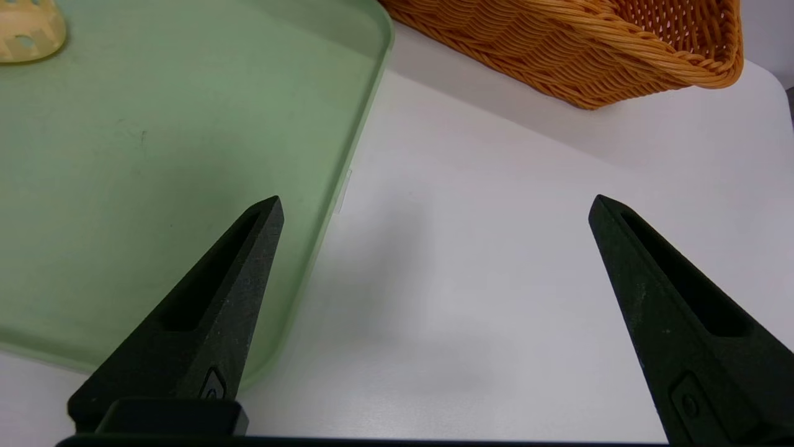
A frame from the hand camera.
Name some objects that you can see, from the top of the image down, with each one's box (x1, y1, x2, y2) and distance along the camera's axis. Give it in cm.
brown wicker basket: [380, 0, 743, 109]; 25.8 cm
green tray: [0, 0, 393, 384]; 21.0 cm

